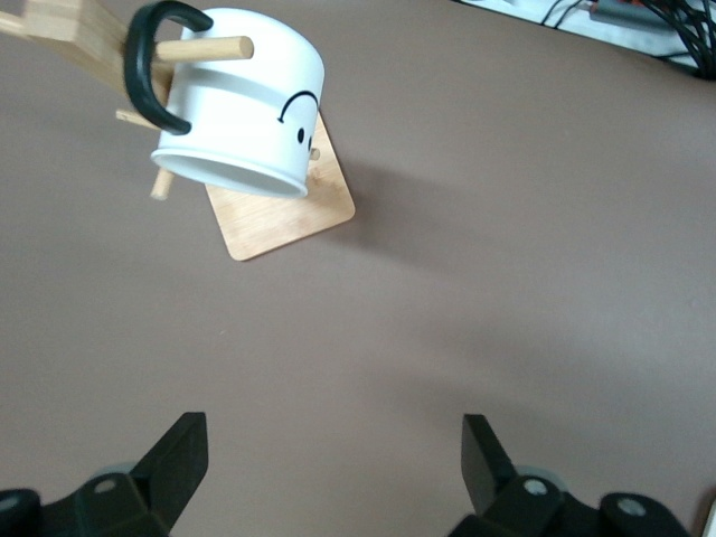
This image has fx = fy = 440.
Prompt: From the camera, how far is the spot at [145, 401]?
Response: 540 mm

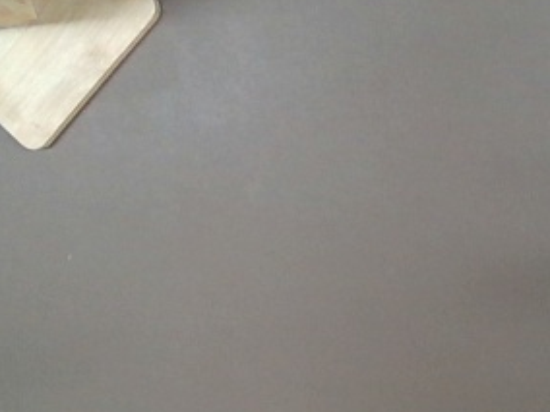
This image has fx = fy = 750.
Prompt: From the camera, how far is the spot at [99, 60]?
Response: 607 mm

